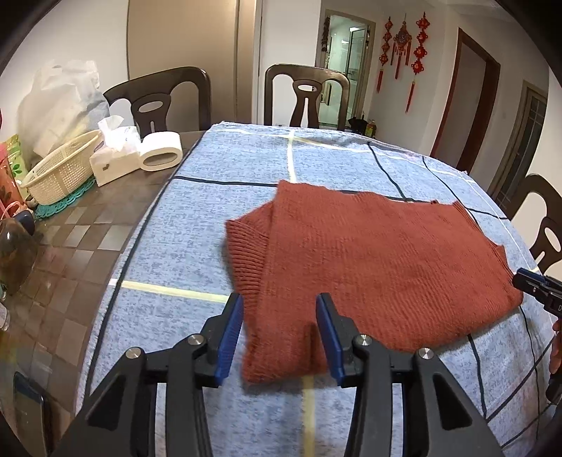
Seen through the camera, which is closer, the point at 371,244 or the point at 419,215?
the point at 371,244

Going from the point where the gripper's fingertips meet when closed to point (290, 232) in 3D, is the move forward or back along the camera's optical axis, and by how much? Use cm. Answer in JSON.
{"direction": "forward", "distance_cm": 5.8}

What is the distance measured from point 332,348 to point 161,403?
0.115 meters

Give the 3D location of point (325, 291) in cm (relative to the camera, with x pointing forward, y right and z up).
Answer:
(15.3, 3.4, -3.6)

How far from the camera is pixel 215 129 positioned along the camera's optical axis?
357 mm

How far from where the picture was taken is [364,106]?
2.756 metres

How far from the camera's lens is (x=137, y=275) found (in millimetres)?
159

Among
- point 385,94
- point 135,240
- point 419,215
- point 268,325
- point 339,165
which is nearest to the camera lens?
point 268,325

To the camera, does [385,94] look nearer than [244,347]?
No

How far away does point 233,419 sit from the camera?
3.81 inches

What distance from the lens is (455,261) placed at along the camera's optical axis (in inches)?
6.99

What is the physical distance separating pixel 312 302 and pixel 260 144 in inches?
11.65

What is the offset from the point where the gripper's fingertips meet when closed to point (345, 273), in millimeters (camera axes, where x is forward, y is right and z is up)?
(35, 53, 10)

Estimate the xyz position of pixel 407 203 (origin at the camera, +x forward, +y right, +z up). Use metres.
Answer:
(0.267, 0.184, 0.055)

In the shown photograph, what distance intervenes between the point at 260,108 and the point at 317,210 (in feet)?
3.021

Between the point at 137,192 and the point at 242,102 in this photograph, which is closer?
the point at 137,192

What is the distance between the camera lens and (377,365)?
2.43 inches

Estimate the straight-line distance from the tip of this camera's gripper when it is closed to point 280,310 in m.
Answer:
0.012

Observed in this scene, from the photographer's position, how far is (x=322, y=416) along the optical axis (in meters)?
0.102

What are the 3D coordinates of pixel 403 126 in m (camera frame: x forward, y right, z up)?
(2.019, 1.497, 1.386)

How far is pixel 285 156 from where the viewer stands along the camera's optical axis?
1.086 feet

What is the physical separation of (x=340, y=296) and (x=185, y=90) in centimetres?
87.4

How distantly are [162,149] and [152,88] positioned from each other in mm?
408

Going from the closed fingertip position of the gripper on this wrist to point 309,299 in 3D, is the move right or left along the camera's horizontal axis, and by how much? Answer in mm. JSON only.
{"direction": "right", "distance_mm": 22}

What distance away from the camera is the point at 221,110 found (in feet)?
2.717

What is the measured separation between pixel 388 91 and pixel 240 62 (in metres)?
2.564

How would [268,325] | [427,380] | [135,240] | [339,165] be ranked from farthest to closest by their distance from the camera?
[339,165], [135,240], [268,325], [427,380]
